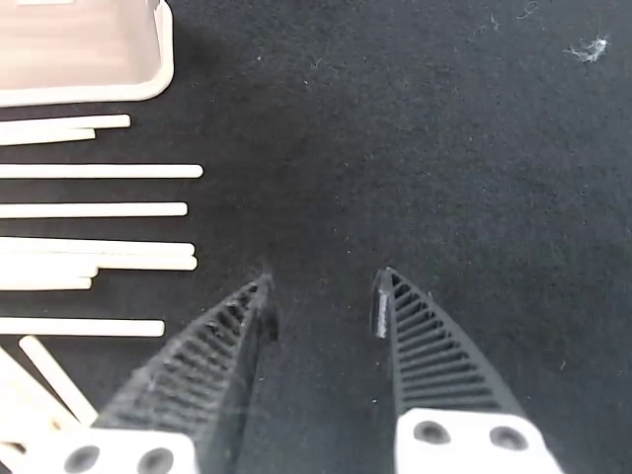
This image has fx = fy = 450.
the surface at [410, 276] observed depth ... 194 mm.
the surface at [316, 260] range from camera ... 194 mm.
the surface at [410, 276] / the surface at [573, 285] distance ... 73 mm.
